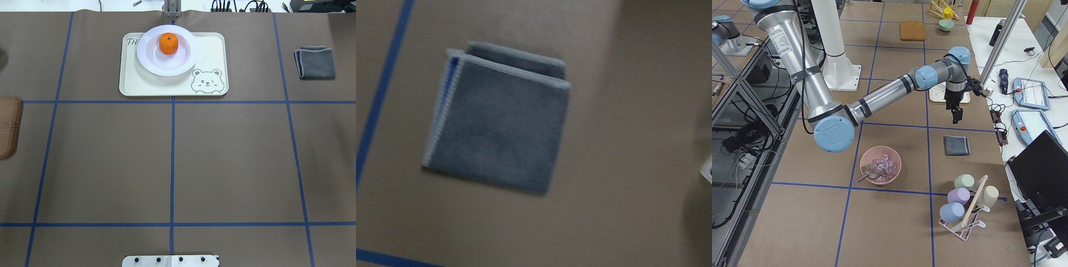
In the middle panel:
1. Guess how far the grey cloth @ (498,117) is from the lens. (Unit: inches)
approximately 15.9 inches
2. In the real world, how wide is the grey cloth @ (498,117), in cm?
approximately 12.5 centimetres
